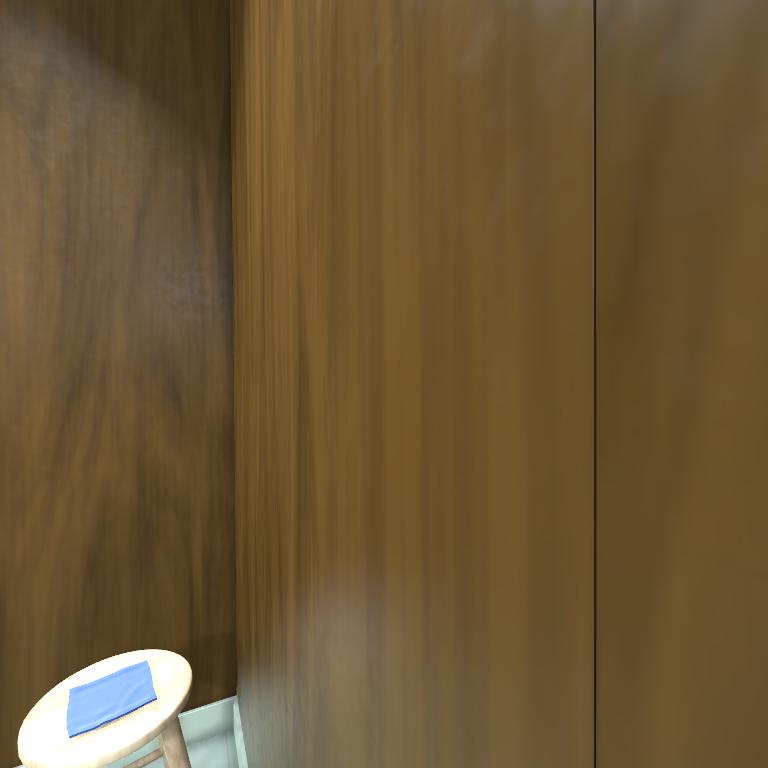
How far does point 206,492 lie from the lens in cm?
120.9

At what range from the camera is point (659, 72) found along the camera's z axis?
12.2cm

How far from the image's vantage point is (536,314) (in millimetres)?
165

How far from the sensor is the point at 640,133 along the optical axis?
12.7 centimetres

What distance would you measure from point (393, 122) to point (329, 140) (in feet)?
0.490

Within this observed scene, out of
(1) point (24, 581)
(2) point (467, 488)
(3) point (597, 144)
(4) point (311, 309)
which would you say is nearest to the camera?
(3) point (597, 144)

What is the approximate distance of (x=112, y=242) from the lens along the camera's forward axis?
110.3 centimetres

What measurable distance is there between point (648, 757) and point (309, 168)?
522 millimetres

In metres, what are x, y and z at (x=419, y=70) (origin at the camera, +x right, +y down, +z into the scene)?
(0.021, -0.189, 0.246)

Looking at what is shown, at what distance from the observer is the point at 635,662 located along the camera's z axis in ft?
0.427

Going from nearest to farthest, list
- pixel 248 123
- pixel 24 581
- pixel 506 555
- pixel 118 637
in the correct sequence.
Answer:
pixel 506 555
pixel 248 123
pixel 24 581
pixel 118 637

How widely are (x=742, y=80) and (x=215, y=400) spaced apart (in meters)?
1.270

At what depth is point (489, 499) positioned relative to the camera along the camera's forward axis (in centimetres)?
19.2

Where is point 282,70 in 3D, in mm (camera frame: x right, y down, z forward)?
(-146, -451, 585)

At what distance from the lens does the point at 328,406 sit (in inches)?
16.16

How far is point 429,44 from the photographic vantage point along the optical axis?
0.772 ft

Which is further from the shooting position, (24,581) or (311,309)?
(24,581)

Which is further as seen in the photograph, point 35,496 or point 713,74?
point 35,496

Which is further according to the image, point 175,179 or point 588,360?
point 175,179

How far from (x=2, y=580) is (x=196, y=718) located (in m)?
0.659

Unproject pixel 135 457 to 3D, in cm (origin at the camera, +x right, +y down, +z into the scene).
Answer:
(-69.0, 20.4, 112.9)

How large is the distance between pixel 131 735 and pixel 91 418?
723mm

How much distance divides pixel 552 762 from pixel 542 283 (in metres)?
0.190
